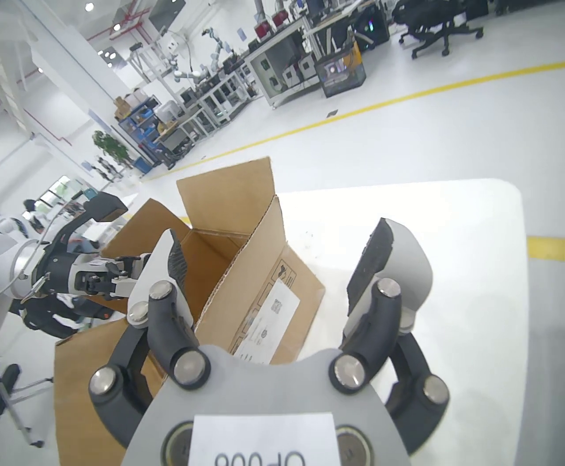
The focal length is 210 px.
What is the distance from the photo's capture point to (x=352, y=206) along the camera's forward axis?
0.501 m

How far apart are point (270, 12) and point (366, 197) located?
439.2 centimetres

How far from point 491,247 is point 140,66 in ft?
21.814

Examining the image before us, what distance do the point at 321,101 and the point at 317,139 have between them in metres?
0.991

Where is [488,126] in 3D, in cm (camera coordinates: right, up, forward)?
(126.0, 57.9, 112.8)

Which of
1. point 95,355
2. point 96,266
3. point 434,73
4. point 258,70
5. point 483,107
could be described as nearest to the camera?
point 96,266

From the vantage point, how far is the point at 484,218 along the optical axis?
12.65 inches

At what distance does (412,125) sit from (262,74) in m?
2.805

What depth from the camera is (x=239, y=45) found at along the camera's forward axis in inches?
188.11

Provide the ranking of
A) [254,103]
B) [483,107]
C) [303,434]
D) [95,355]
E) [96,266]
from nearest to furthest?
[303,434] < [96,266] < [95,355] < [483,107] < [254,103]

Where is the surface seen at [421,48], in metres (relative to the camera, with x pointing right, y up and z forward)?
(1.575, 1.896, 2.073)

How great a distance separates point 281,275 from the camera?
29.5cm

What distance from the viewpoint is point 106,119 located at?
485.6 centimetres

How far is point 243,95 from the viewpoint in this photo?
504.8 cm

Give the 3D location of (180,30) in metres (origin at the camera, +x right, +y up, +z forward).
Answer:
(-2.273, 4.694, 4.794)

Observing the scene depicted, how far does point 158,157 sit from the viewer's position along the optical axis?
5011mm

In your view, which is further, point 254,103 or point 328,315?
point 254,103

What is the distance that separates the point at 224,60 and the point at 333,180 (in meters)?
5.055

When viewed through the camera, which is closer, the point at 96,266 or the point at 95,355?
the point at 96,266

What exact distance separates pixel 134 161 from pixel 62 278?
21.578ft

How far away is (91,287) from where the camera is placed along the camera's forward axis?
0.832ft

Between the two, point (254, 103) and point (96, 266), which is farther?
point (254, 103)

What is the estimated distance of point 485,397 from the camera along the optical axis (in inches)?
8.06
